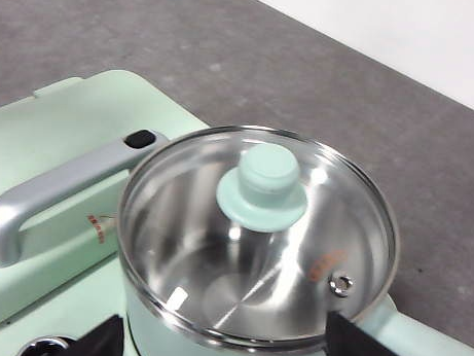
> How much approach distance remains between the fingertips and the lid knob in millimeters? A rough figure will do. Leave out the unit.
113
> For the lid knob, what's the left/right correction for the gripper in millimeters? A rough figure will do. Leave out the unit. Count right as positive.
+17
